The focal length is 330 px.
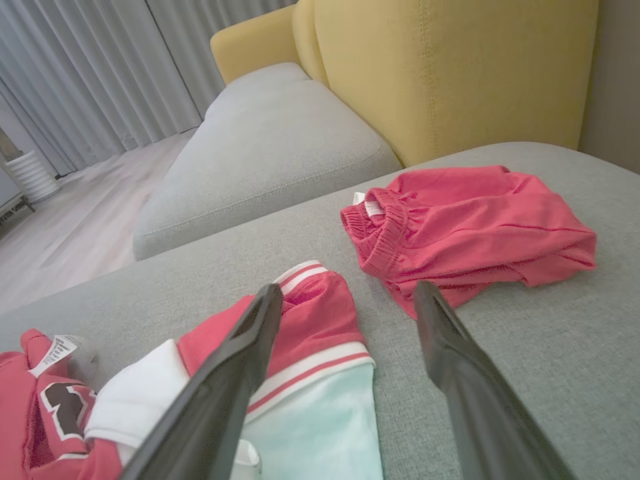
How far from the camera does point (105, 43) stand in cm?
320.6

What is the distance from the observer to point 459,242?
211 mm

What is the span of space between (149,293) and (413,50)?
498mm

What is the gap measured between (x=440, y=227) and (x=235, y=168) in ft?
1.84

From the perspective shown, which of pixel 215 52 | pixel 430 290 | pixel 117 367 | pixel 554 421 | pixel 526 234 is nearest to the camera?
pixel 430 290

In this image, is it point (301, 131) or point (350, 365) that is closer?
point (350, 365)

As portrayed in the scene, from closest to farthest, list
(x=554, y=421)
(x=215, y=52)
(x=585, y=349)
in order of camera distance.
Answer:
(x=554, y=421), (x=585, y=349), (x=215, y=52)

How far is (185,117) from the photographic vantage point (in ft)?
11.75

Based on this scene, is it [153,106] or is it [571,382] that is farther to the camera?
[153,106]

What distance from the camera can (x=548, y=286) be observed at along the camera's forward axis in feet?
0.70

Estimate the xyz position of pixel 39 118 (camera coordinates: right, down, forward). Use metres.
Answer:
(-2.747, -1.188, 3.405)

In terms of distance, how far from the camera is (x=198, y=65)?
3394 millimetres

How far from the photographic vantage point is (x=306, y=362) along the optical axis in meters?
0.20

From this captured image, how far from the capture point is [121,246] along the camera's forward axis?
60.85 inches

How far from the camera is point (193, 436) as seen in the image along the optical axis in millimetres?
59

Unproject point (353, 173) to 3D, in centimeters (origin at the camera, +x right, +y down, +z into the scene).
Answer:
(6.3, -12.6, 63.1)

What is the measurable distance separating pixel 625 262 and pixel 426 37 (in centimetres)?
41.5

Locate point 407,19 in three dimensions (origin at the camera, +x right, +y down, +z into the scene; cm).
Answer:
(13.0, -32.5, 49.7)

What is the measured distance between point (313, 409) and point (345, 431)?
0.02 meters

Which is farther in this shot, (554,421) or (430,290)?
(554,421)

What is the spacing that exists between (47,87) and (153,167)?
1641 mm

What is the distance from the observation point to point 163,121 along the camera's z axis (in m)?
3.58

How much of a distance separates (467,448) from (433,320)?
1.30 inches
